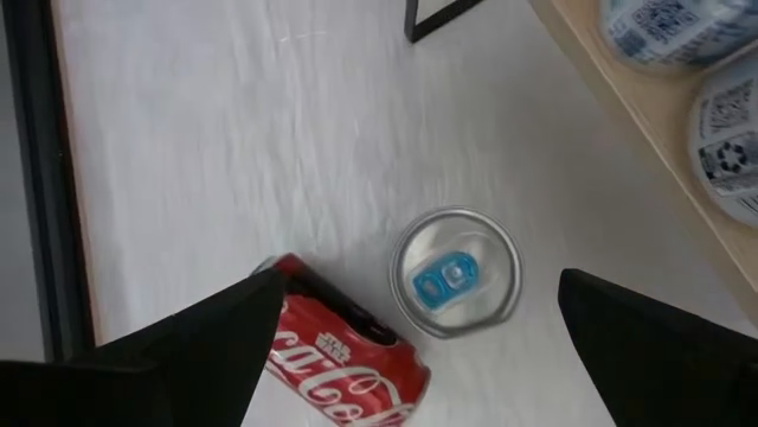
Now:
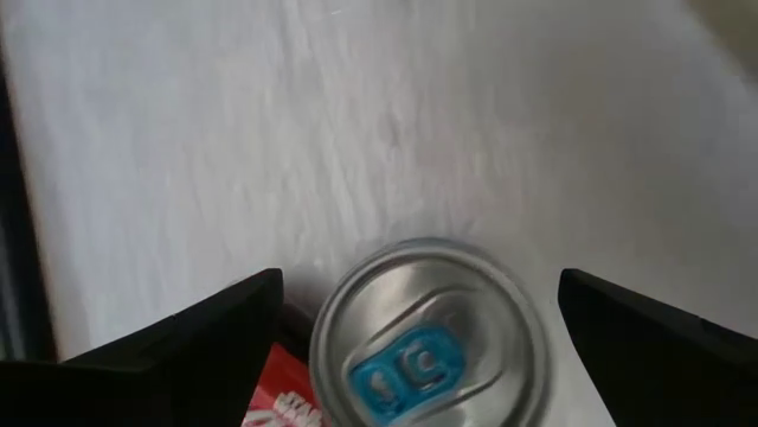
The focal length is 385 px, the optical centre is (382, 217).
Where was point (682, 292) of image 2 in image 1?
[600, 274]
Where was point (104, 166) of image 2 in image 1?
[149, 161]
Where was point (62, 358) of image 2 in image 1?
[97, 326]
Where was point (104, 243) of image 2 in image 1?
[145, 226]
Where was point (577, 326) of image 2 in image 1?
on the gripper
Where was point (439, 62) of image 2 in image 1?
[433, 98]
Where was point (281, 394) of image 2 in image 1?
[320, 334]
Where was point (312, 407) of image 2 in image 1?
[342, 344]
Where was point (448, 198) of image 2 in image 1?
[436, 200]
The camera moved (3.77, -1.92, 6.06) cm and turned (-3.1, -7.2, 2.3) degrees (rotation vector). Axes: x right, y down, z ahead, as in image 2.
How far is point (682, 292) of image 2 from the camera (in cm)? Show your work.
Same point in image 1: (600, 274)
Lens distortion: small
With the camera's turn undone = (600, 274) rotated by (3.1, 7.2, -2.3) degrees = (669, 246)
Shift in y = 246 - 292 = -46 px
Pixels from centre = 246 - 217 = 29 px
Depth = (focal length × move down - pixels from centre × move ahead) / shift = (385 × (-1.92) - 29 × 6.06) / (-46) = (-739.2 - 175.74) / (-46) = -914.94 / (-46) = 19.9 cm
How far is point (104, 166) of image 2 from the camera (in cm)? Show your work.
Same point in image 1: (149, 161)
Lens distortion: small
With the camera's turn undone = (149, 161) rotated by (3.1, 7.2, -2.3) degrees = (207, 152)
Shift in x = 207 - 104 = 103 px
Pixels from centre = 207 - 382 = -175 px
Depth = (focal length × move right - pixels from centre × move ahead) / shift = (385 × 3.77 - (-175) × 6.06) / 103 = (1451.45 - (-1060.5)) / 103 = 2511.95 / 103 = 24.4 cm
